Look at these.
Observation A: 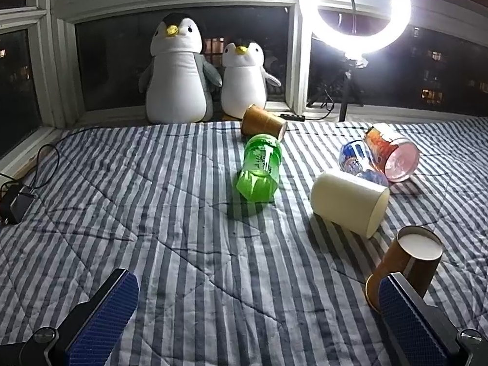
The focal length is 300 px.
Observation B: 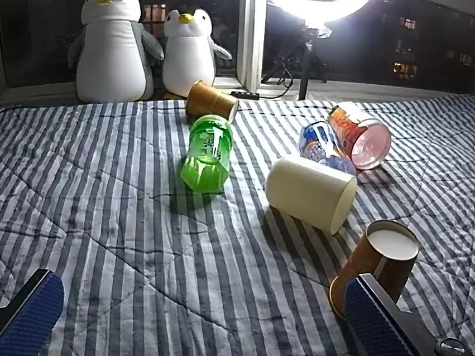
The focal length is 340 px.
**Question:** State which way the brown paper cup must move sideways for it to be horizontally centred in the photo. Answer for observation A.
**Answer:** left

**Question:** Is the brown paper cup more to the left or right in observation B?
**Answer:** right

